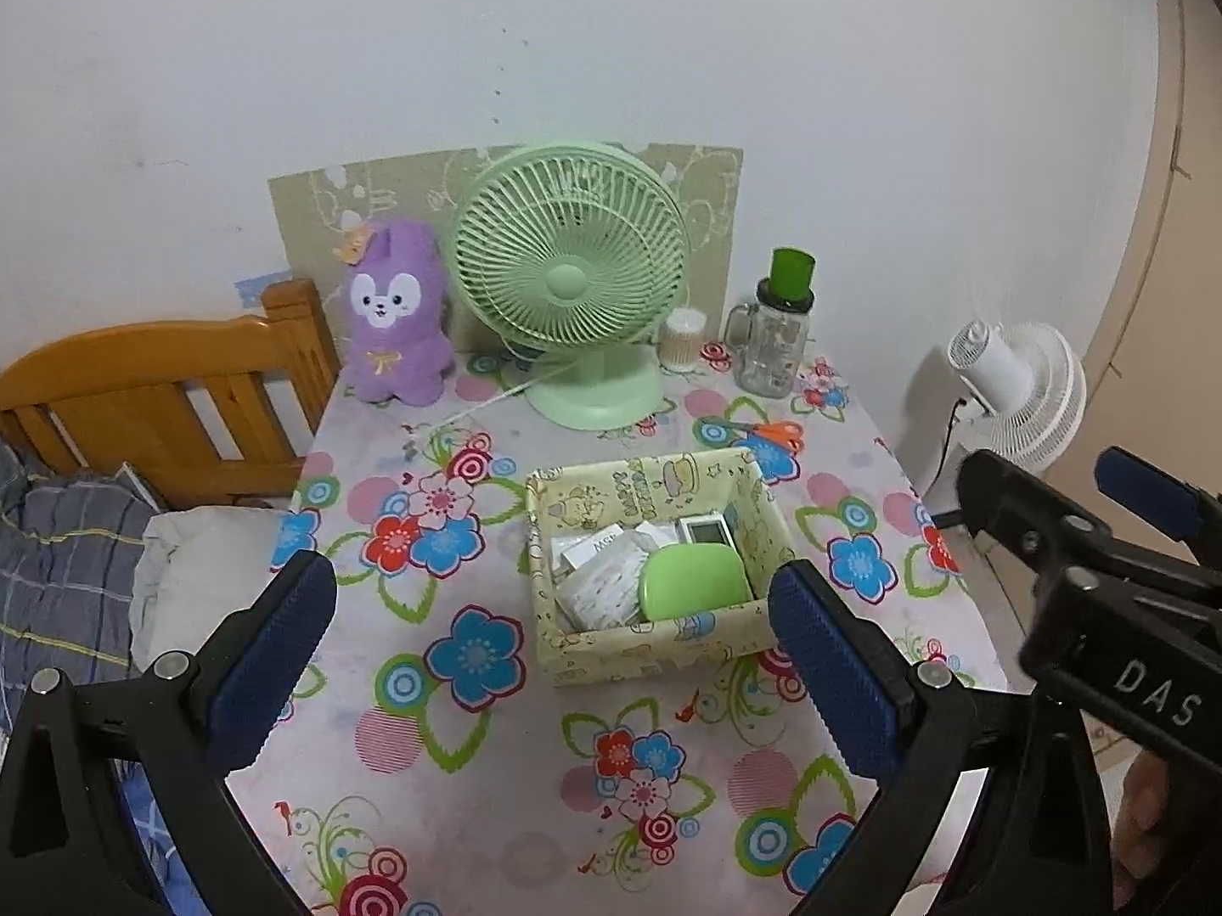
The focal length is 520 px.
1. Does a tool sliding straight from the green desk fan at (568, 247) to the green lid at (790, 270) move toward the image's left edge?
no
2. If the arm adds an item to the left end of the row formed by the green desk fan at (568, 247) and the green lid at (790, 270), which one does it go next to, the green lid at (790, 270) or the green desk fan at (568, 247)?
the green desk fan
